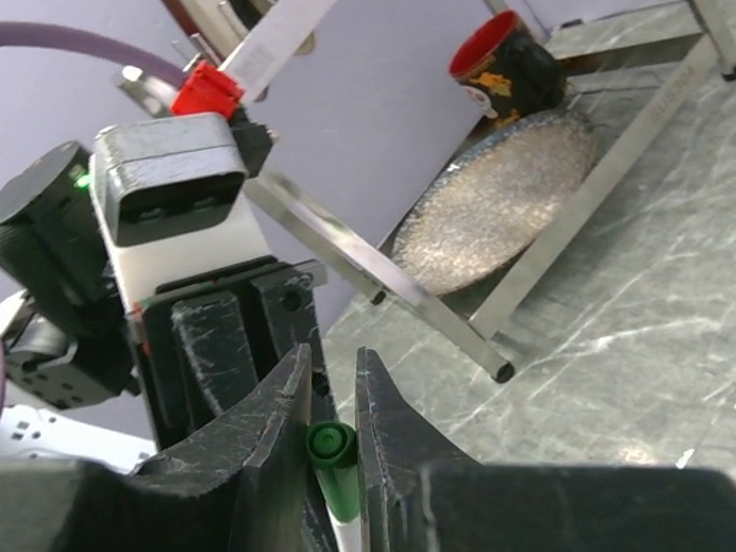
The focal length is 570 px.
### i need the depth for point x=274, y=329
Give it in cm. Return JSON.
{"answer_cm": 20.3}

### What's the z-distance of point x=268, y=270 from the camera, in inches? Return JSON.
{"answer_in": 8.4}

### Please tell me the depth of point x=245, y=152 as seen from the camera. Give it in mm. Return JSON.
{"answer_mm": 193}

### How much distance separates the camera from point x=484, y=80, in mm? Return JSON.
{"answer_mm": 687}

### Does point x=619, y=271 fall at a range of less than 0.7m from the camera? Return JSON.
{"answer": true}

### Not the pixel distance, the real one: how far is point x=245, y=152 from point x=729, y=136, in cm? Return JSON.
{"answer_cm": 52.3}

